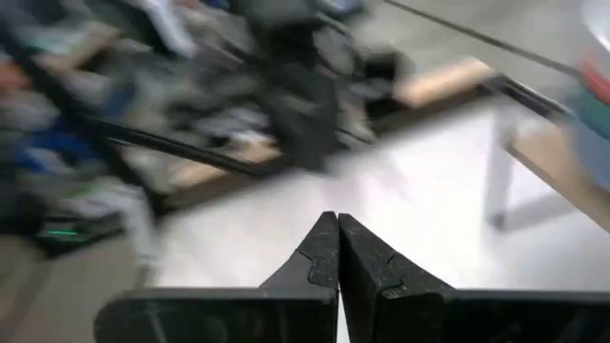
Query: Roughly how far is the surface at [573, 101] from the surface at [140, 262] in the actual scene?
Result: ~69.0 cm
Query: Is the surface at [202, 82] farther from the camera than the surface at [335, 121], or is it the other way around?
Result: the surface at [202, 82]
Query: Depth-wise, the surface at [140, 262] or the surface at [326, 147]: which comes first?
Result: the surface at [326, 147]
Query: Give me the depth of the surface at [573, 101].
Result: ~22.2 cm
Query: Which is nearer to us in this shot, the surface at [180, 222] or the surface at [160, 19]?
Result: the surface at [180, 222]
